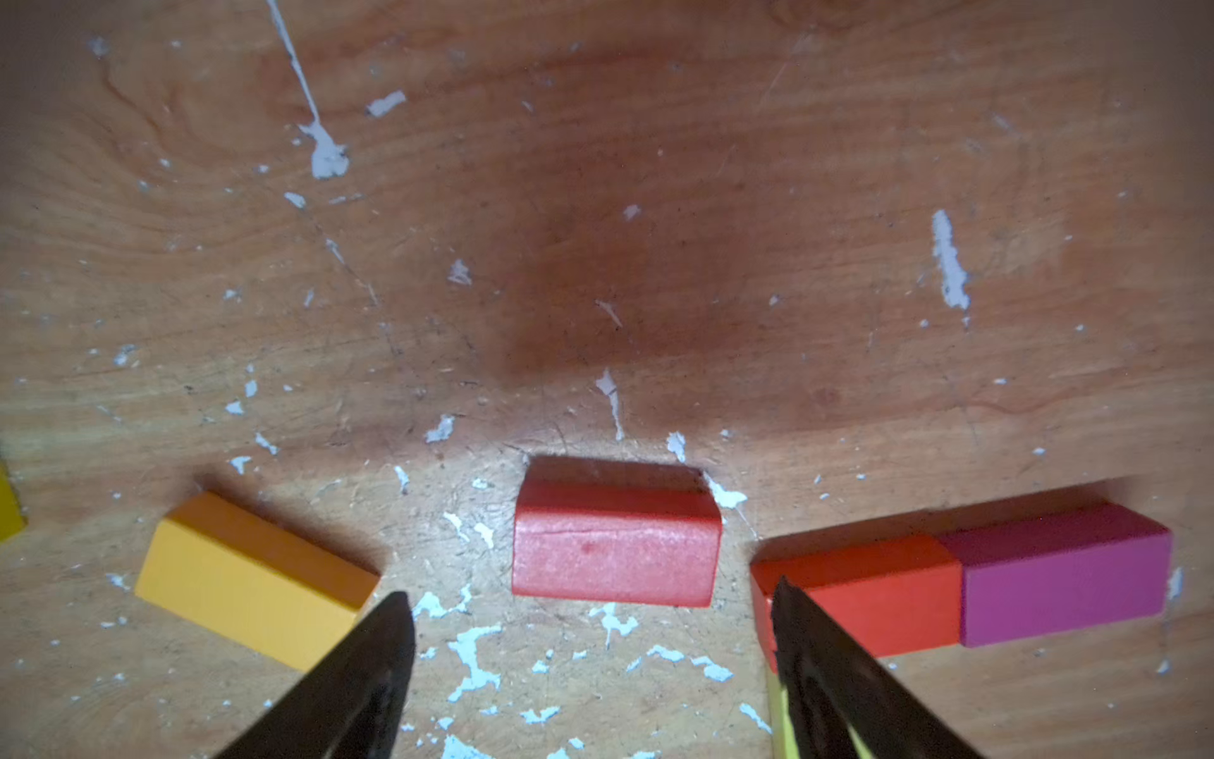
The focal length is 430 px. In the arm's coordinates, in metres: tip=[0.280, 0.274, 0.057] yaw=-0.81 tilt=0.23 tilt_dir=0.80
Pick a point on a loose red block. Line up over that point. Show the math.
Loose red block: pixel (613, 549)
Spot straight below the gripper: (598, 535)
Offset right in the picture ≈ 0.004 m
Offset up in the picture ≈ -0.004 m
Picture right, in the arm's axes = (cos(yaw), sin(yaw)) = (cos(-0.81), sin(-0.81)) = (0.689, -0.724)
Picture up, in the arm's axes = (-sin(yaw), cos(yaw)) = (0.724, 0.689)
Move = offset right * picture right + offset up * picture up = 0.004 * (0.689, -0.724) + (-0.004) * (0.724, 0.689) = (0.000, -0.006) m
Target = tip + move = (0.280, 0.274) + (0.000, -0.006) = (0.280, 0.268) m
Distance to move = sqrt(0.000^2 + (-0.006)^2) = 0.006 m
Already lined up (within 0.02 m)? 0.006 < 0.02, so yes
